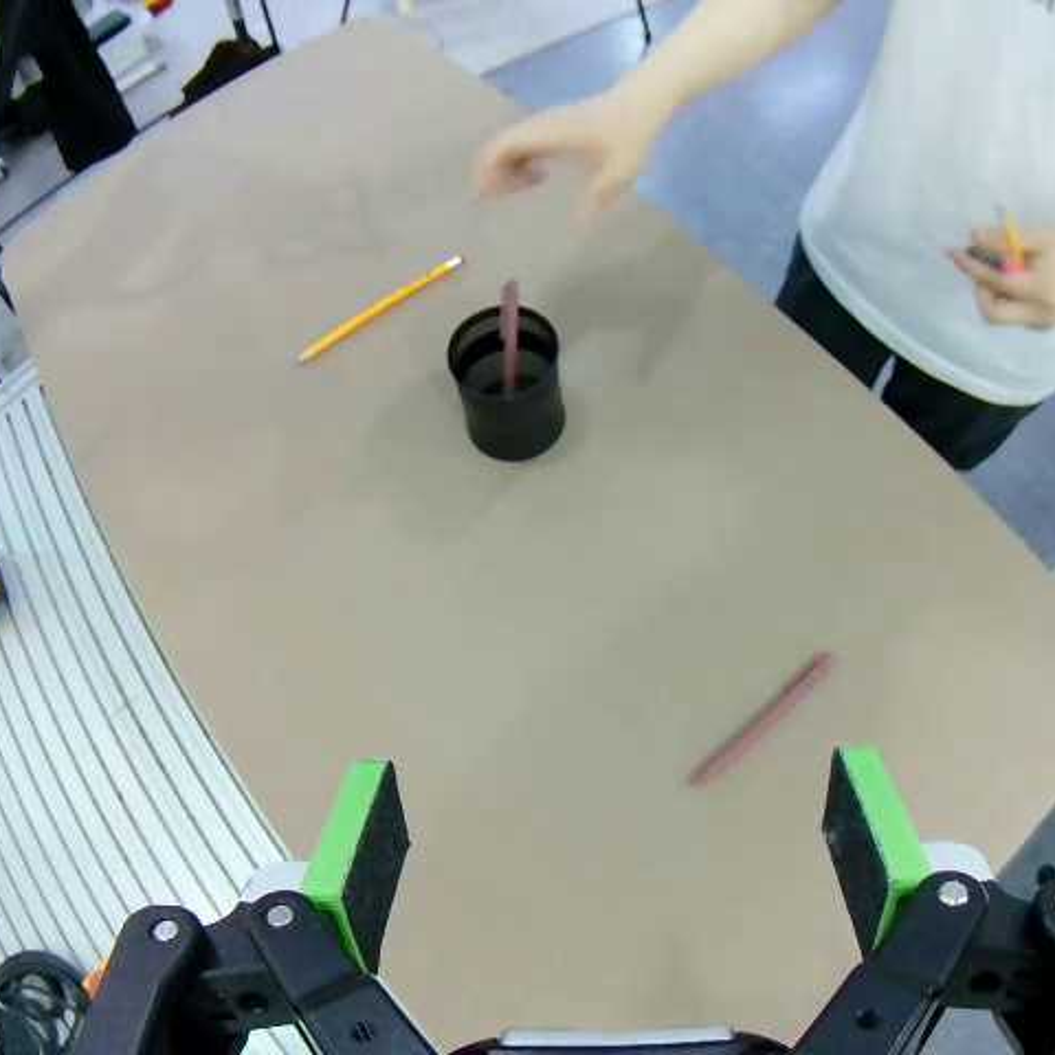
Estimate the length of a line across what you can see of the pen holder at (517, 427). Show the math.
Real size ≈ 12.1 cm
Edges: (498, 307), (512, 460)
Apparent size = √((512 - 498)² + (460 - 307)²) = 154 px
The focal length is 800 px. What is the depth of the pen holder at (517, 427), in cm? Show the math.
Depth = focal length · real size / apparent size = 800 · 12.1 / 154 = 62.9 cm
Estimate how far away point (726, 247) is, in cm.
192.0
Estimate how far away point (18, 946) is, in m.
0.601
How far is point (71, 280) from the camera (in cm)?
73.4
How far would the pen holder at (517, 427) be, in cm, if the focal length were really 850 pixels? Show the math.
Depth = focal length · real size / apparent size = 850 · 12.1 / 154 = 66.8 cm
